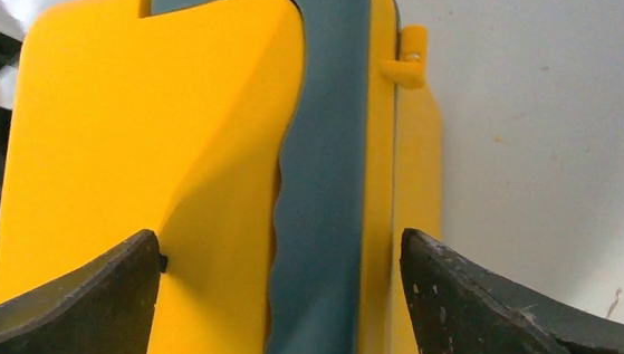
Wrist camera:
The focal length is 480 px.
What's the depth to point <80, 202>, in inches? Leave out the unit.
6.4

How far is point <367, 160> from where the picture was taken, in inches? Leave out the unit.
5.2

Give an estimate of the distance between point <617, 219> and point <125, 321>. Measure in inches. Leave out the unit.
8.7

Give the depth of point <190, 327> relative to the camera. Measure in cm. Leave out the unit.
14.1

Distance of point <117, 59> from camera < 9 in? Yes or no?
Yes

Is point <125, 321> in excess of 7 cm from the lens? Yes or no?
Yes

